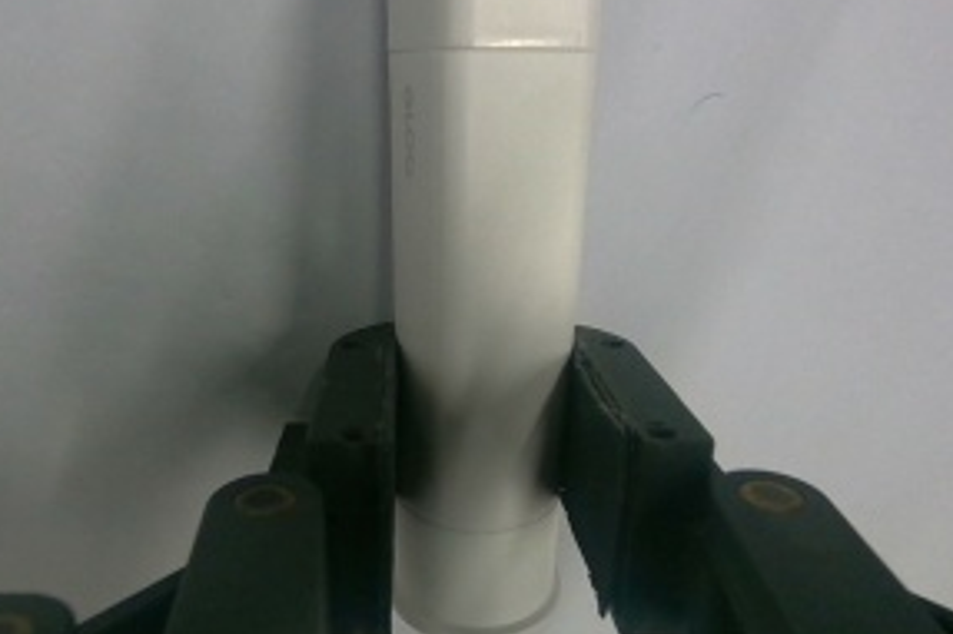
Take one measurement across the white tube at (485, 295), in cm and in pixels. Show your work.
Real size ≈ 2.1 cm
Edges: (393, 295), (576, 295)
Size in pixels = 576 - 393 = 183 px
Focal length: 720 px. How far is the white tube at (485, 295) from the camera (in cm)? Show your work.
Depth = focal length · real size / size in pixels = 720 · 2.1 / 183 = 8.3 cm
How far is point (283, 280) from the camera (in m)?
0.102
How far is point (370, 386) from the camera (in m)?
0.081
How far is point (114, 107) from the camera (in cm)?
8.5
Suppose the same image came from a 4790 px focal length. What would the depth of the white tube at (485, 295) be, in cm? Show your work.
Depth = focal length · real size / size in pixels = 4790 · 2.1 / 183 = 55.0 cm
